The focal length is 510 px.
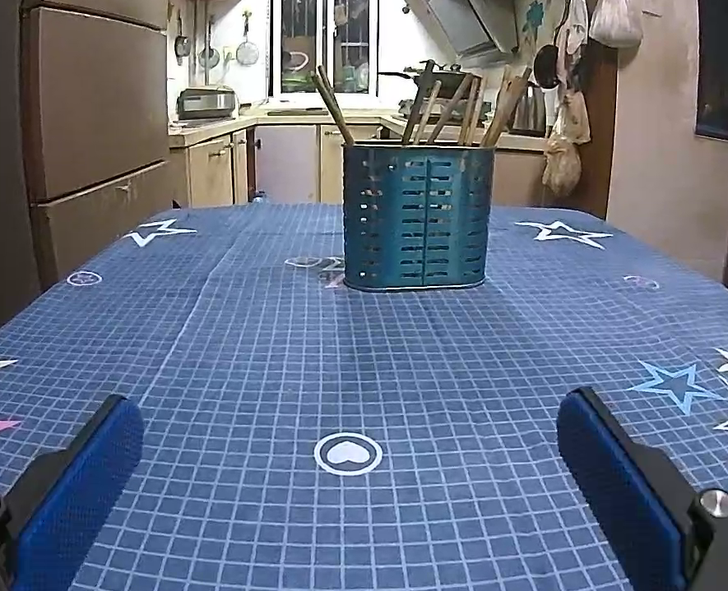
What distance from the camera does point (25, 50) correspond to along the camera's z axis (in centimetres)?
63.5

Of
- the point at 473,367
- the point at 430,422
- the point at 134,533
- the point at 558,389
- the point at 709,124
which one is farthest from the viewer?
the point at 709,124

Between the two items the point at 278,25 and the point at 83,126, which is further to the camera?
the point at 278,25

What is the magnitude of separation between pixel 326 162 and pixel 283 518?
2986 millimetres

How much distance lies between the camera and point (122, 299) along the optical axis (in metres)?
0.458

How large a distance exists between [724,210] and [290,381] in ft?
6.053

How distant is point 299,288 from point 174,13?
118.37 inches

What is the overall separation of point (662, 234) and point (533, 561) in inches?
65.61

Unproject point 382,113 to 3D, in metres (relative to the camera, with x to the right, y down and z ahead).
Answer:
(0.117, -1.130, 2.998)

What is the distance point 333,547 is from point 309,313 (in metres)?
0.259

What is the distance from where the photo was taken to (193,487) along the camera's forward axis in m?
0.234

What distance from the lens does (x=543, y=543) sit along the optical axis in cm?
20.0

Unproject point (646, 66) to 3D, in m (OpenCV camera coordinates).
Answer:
(0.904, -0.706, 1.302)

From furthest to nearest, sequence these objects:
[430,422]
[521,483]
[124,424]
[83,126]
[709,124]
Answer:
[709,124] > [83,126] > [430,422] > [521,483] > [124,424]

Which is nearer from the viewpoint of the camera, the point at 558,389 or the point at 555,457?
the point at 555,457

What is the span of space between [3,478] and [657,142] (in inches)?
69.26

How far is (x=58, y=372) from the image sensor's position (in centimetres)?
32.4

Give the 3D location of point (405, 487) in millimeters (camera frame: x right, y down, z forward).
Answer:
(21, 97, 241)

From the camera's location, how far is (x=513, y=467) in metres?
0.252

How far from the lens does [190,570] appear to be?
0.184 metres

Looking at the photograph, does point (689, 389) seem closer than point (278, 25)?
Yes

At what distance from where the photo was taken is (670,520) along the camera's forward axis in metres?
0.068

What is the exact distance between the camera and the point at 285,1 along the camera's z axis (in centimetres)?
315.1
